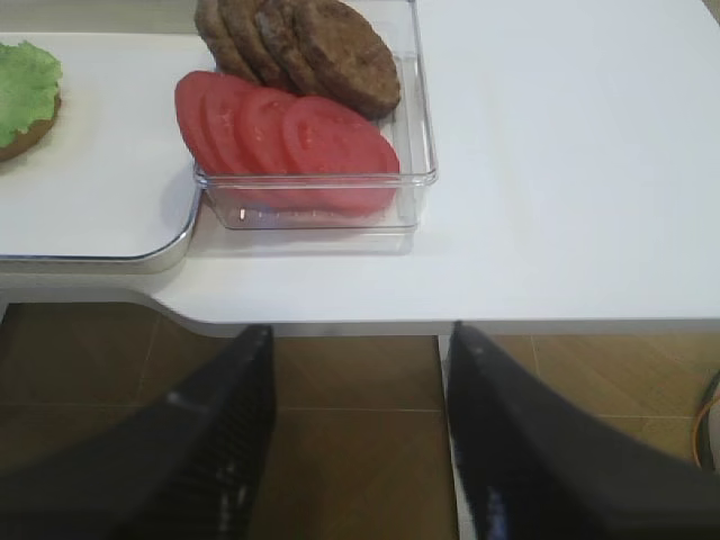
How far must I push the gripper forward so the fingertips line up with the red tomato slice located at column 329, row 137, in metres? 0.236 metres
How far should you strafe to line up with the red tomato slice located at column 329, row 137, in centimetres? 1.9 centimetres to the left
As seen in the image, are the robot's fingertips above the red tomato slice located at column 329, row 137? no
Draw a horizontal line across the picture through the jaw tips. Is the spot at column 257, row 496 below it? yes
